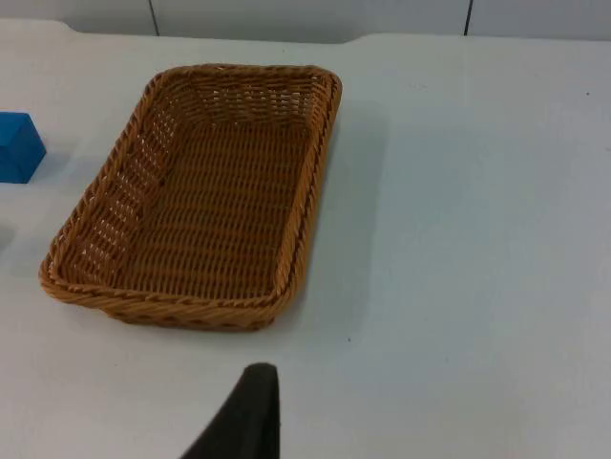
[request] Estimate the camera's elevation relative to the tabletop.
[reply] About 39 cm.
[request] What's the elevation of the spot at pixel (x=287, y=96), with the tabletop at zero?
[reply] About 4 cm.
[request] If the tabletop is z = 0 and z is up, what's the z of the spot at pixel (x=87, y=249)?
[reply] About 4 cm.
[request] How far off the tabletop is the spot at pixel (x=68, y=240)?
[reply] About 6 cm.
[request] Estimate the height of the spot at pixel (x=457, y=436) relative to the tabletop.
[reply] About 0 cm.
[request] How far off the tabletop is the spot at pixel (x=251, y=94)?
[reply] About 4 cm.
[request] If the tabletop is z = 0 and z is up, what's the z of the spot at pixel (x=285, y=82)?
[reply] About 6 cm.
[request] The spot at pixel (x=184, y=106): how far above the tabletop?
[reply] About 3 cm.
